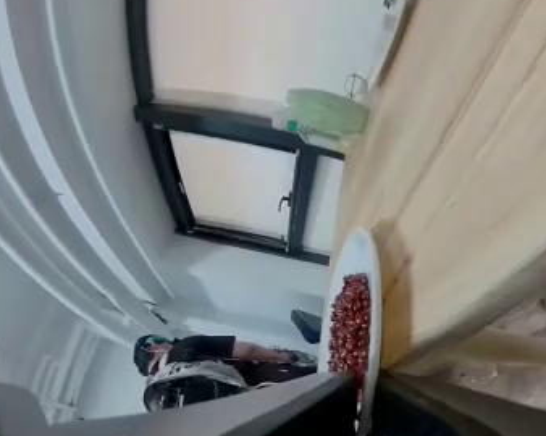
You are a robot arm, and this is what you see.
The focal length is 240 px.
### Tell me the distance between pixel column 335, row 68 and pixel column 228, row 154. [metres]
0.67

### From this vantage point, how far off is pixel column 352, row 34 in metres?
0.77

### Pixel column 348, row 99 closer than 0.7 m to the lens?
Yes

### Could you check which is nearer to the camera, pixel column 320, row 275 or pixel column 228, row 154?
pixel column 228, row 154

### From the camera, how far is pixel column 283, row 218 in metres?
1.59

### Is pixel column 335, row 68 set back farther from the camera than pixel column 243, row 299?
No

